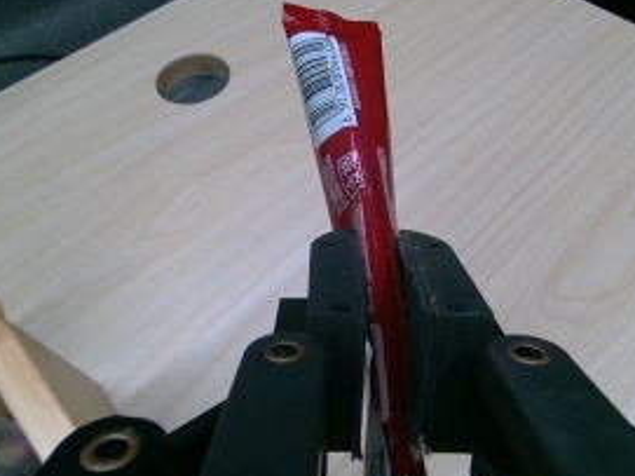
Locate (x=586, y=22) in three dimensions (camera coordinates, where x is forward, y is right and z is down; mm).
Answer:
(358, 192, -154)

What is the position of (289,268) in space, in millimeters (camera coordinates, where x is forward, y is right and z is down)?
(263, -14, 16)

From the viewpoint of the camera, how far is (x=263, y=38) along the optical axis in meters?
0.37

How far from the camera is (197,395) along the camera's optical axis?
0.757ft

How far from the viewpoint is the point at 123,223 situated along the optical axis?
0.29 meters

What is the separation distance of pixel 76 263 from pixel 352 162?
0.709 ft

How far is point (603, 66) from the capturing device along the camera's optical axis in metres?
0.33

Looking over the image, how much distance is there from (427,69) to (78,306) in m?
0.26

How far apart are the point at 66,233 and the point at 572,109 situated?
0.31 m

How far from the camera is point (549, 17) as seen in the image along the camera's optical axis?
1.187 feet

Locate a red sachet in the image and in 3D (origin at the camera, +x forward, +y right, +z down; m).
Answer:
(352,144), at (0.110, 0.008, -0.020)

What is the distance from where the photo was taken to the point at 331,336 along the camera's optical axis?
78 mm

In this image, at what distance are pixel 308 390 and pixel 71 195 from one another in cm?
27.8

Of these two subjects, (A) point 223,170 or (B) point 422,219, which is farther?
(A) point 223,170

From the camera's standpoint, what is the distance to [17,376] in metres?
0.16

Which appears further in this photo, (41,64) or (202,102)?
(41,64)

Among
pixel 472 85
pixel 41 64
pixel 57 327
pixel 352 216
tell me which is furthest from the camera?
pixel 41 64

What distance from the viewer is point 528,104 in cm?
31.6
